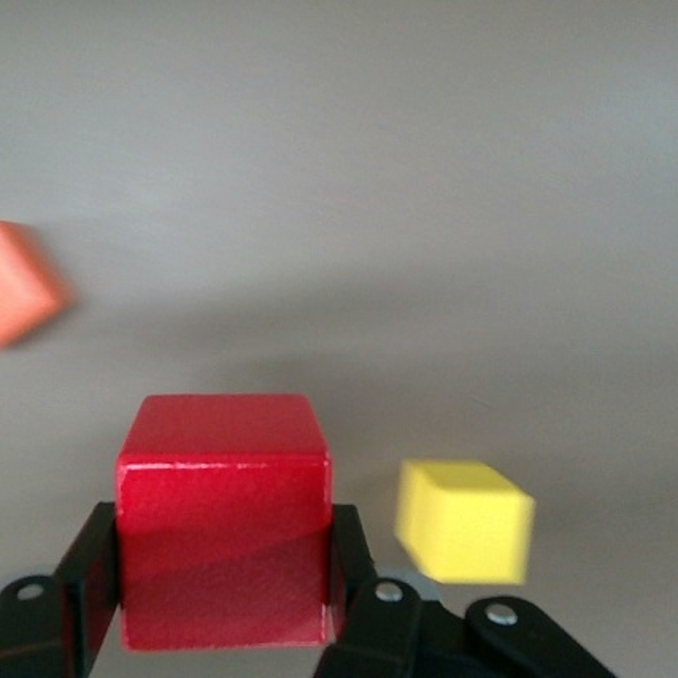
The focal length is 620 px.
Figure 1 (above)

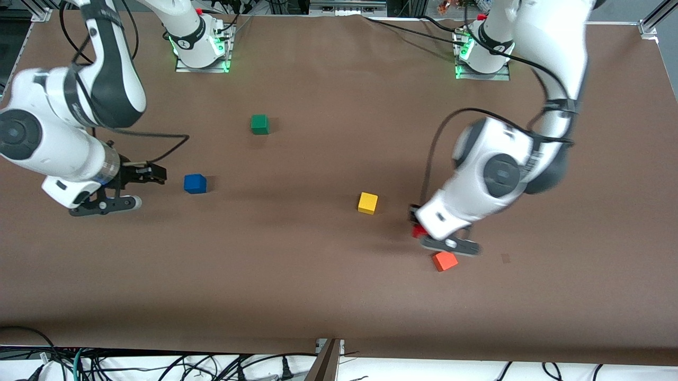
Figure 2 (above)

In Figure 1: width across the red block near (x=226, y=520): 2 inches
